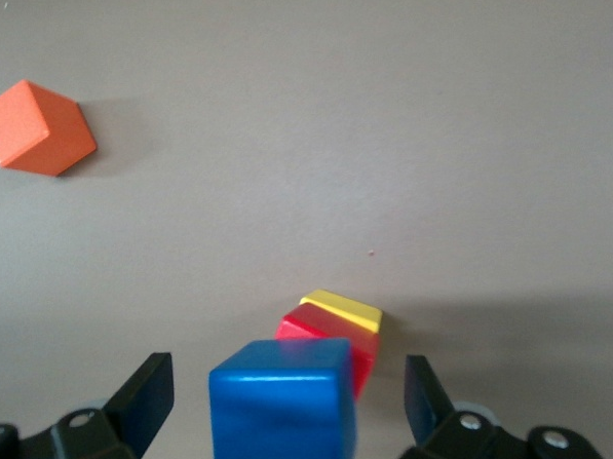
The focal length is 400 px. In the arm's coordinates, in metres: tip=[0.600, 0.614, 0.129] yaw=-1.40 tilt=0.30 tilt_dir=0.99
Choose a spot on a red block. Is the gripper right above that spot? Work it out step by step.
Red block: at (327, 335)
Spot straight below the gripper: (293, 365)
Error right in the image ≈ 0.007 m
Error up in the image ≈ 0.005 m
Image right, in the arm's axes = (cos(yaw), sin(yaw)) = (cos(-1.40), sin(-1.40)) = (0.170, -0.985)
Image up, in the arm's axes = (-sin(yaw), cos(yaw)) = (0.985, 0.170)
Move = error right * image right + error up * image up = 0.007 * (0.170, -0.985) + 0.005 * (0.985, 0.170) = (0.006, -0.006) m
Target = tip + move = (0.600, 0.614) + (0.006, -0.006) = (0.606, 0.608) m
Length of the move = sqrt(0.006^2 + (-0.006)^2) = 0.008 m
Lined up (within 0.02 m)? 0.008 < 0.02, so yes
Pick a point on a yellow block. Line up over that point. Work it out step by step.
Yellow block: at (342, 309)
Spot straight below the gripper: (293, 365)
Error right in the image ≈ 0.006 m
Error up in the image ≈ 0.010 m
Image right, in the arm's axes = (cos(yaw), sin(yaw)) = (cos(-1.40), sin(-1.40)) = (0.170, -0.985)
Image up, in the arm's axes = (-sin(yaw), cos(yaw)) = (0.985, 0.170)
Move = error right * image right + error up * image up = 0.006 * (0.170, -0.985) + 0.010 * (0.985, 0.170) = (0.011, -0.004) m
Target = tip + move = (0.600, 0.614) + (0.011, -0.004) = (0.611, 0.610) m
Length of the move = sqrt(0.011^2 + (-0.004)^2) = 0.012 m
Lined up to begin with (within 0.02 m)? 0.012 < 0.02, so yes
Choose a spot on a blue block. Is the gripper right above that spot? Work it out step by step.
Blue block: at (283, 399)
Spot straight below the gripper: (293, 365)
Error right in the image ≈ 0.004 m
Error up in the image ≈ -0.005 m
Image right, in the arm's axes = (cos(yaw), sin(yaw)) = (cos(-1.40), sin(-1.40)) = (0.170, -0.985)
Image up, in the arm's axes = (-sin(yaw), cos(yaw)) = (0.985, 0.170)
Move = error right * image right + error up * image up = 0.004 * (0.170, -0.985) + (-0.005) * (0.985, 0.170) = (-0.004, -0.005) m
Target = tip + move = (0.600, 0.614) + (-0.004, -0.005) = (0.596, 0.609) m
Length of the move = sqrt((-0.004)^2 + (-0.005)^2) = 0.006 m
Lined up (within 0.02 m)? 0.006 < 0.02, so yes
